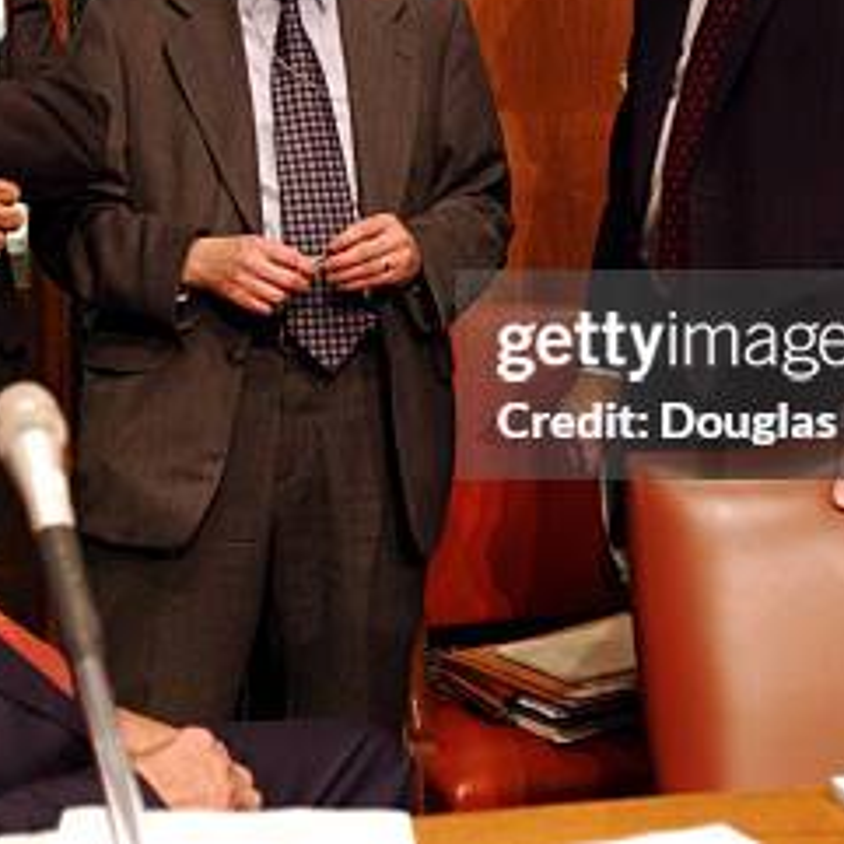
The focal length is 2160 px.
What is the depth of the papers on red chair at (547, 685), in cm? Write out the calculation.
Edges: (432, 682), (635, 643)
Actual size ≈ 25.0 cm
Apparent size = sqrt((635 - 432)^2 + (682 - 643)^2) = 207 px
Distance from the camera = focal length * actual size / apparent size = 2160 * 25.0 / 207 = 260.9 cm
